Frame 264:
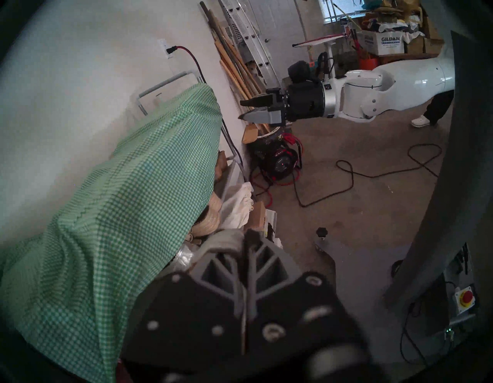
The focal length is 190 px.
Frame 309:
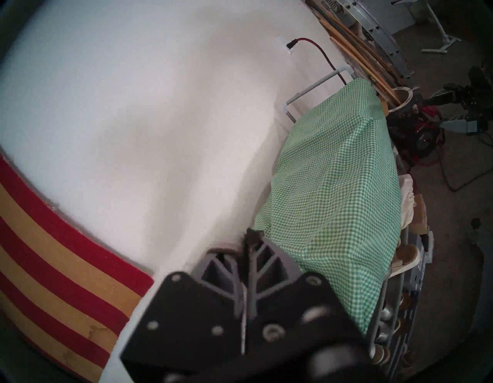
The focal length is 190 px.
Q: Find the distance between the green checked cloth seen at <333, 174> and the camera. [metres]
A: approximately 0.365 m
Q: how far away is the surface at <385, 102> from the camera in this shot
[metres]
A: approximately 1.371 m
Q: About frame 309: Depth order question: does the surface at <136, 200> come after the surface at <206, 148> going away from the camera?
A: no
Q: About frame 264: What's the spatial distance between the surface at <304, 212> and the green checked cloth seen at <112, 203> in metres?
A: approximately 1.239 m
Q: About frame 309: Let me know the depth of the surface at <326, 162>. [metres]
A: approximately 0.420 m
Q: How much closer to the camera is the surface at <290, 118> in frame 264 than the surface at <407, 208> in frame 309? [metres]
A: 0.185 m
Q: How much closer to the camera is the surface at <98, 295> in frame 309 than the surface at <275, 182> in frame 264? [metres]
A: 1.322 m
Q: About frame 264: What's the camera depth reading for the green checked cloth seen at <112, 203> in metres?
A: approximately 0.233 m
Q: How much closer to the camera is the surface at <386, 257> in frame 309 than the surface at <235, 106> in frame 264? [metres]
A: 1.422 m
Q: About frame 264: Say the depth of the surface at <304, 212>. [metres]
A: approximately 1.310 m
